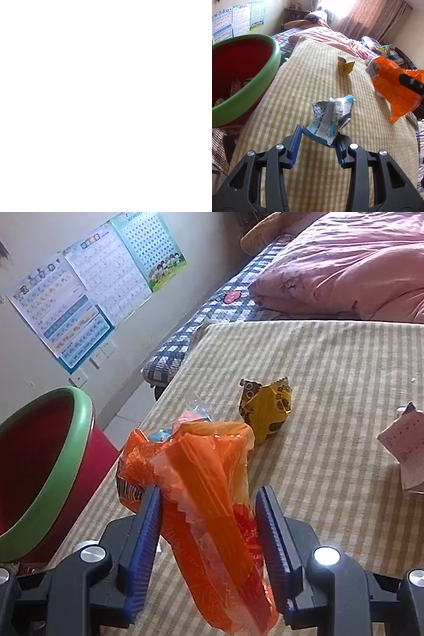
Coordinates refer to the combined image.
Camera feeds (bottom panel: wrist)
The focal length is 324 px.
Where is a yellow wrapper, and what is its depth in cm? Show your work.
Position in the image: (264, 408)
Edge pixels: (264, 385), (266, 440)
Size in pixels = sqrt((266 - 264)**2 + (440 - 385)**2) = 55 px
Actual size ~ 4.6 cm
Depth = focal length * actual size / size in pixels = 324 * 4.6 / 55 = 27.1 cm
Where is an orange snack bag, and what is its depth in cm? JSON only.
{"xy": [207, 507], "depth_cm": 11.0}
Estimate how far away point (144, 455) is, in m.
0.140
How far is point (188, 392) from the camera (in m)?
0.362
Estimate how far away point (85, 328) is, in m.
1.701
